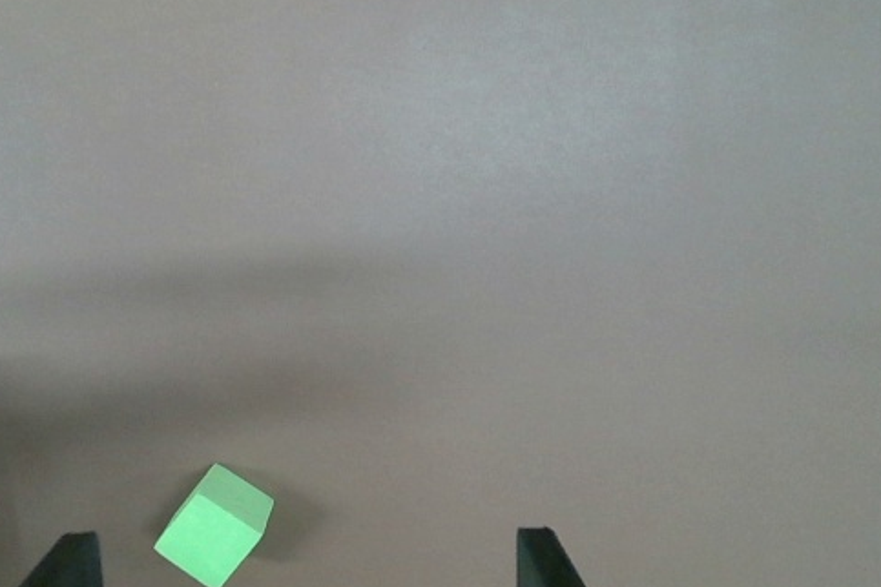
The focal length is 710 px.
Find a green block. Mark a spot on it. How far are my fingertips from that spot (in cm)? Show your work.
Where the fingertips would meet: at (311, 538), depth ≈ 16.4 cm
Green block: at (214, 529), depth ≈ 52.2 cm
Ahead = object depth − fingertip depth = 52.2 − 16.4 = 35.8 cm
Right of the fingertips ≈ -9.6 cm
Down from the fingertips ≈ 12.4 cm
Distance = √(ahead² + right² + down²) = √(35.8² + (-9.6)² + 12.4²) = 39.1 cm
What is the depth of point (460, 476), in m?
0.575
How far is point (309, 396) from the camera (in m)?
0.570
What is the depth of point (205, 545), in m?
0.525
